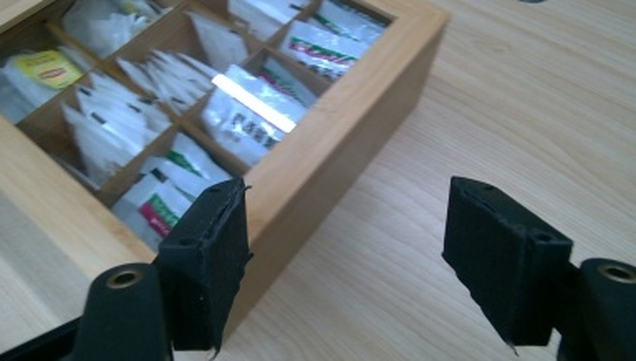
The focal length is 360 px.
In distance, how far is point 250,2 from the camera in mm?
238

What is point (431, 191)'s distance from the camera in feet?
0.842

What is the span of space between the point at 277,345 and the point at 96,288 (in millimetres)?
171

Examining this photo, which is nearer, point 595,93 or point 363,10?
point 363,10

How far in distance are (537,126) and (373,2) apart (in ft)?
0.541

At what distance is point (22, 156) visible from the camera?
0.171 meters

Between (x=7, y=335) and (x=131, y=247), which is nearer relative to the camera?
(x=131, y=247)

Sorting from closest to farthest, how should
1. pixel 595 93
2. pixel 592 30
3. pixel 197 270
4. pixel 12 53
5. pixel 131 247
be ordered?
pixel 197 270
pixel 131 247
pixel 12 53
pixel 595 93
pixel 592 30

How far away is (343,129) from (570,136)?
0.680 ft

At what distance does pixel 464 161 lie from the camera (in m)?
0.267

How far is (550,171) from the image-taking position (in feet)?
0.862

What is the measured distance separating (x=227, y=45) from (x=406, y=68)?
0.387ft

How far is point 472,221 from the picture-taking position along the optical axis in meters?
0.087

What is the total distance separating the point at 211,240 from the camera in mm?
73

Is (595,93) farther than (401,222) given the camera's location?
Yes

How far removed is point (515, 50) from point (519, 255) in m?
0.306

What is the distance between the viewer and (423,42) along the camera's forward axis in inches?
8.00

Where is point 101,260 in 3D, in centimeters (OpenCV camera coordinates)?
(-9.1, 3.4, 15.0)

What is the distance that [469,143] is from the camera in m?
0.273

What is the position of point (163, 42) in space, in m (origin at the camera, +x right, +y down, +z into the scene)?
(-0.102, -0.091, 0.234)

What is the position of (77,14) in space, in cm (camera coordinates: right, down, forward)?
(-16.4, -11.4, 24.2)

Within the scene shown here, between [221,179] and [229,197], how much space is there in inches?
4.01

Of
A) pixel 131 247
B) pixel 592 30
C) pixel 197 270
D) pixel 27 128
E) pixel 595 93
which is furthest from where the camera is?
pixel 592 30
